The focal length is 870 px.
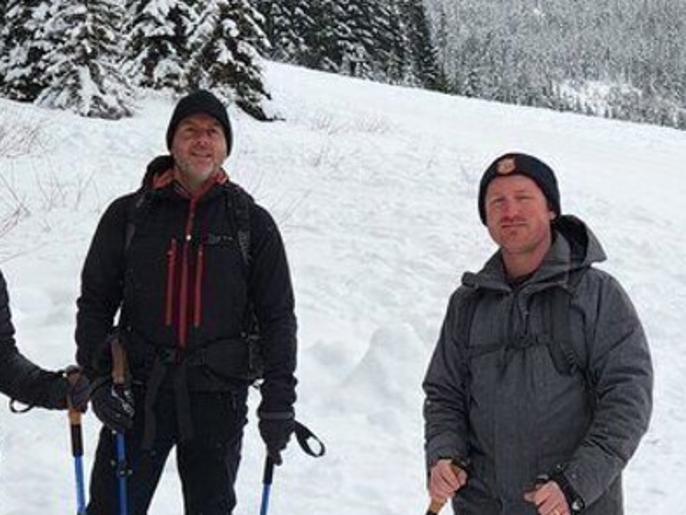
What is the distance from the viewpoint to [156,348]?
359 cm

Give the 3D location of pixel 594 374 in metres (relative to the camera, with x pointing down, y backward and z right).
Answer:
(0.39, -3.04, 0.82)

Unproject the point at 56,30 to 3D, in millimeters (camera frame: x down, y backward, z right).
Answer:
(-5617, -21012, -7044)

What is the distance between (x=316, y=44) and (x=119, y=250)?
5562cm

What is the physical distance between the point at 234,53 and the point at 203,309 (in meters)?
24.0

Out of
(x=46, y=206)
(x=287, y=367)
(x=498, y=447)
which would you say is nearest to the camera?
(x=498, y=447)

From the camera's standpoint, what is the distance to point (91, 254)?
3.72 metres

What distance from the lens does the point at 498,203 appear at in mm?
3159

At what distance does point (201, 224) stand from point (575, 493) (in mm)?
1763

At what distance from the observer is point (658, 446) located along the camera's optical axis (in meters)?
7.05

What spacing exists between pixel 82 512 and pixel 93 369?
59 centimetres

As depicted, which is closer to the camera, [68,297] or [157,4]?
[68,297]

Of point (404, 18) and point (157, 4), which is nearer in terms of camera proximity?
point (157, 4)

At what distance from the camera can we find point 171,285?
3.57 meters

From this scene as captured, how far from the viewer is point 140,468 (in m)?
3.67

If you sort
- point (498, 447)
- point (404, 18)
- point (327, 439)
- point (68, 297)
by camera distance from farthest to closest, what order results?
point (404, 18), point (68, 297), point (327, 439), point (498, 447)

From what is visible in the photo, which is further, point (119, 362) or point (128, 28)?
point (128, 28)

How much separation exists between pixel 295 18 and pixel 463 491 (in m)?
56.3

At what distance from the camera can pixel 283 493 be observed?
18.9 ft

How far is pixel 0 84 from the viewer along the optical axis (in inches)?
1028

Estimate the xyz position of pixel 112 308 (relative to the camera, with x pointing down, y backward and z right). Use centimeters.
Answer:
(22, -374, -101)

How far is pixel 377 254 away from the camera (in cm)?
1032

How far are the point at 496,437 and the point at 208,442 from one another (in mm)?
1218
